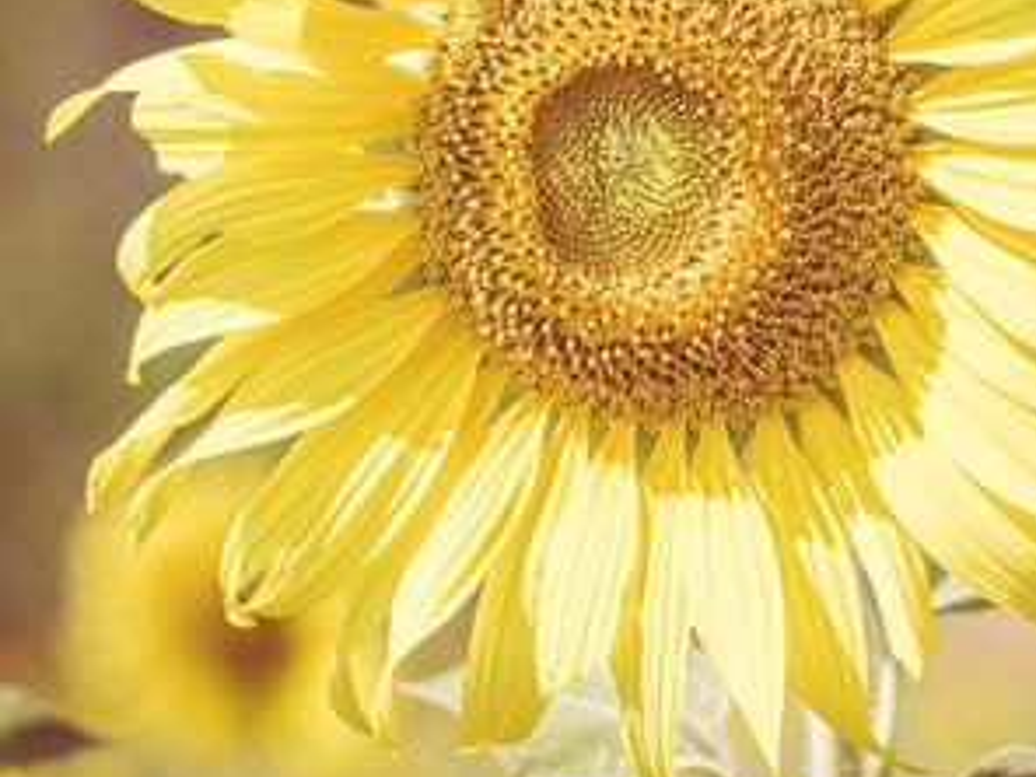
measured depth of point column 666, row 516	575 millimeters.
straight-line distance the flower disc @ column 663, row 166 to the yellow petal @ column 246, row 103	75 millimeters.
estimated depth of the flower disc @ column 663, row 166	593 millimeters.
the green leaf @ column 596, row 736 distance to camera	610 millimeters.
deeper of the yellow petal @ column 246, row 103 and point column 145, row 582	Point column 145, row 582.
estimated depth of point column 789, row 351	580 millimeters.
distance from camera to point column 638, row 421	587 millimeters.
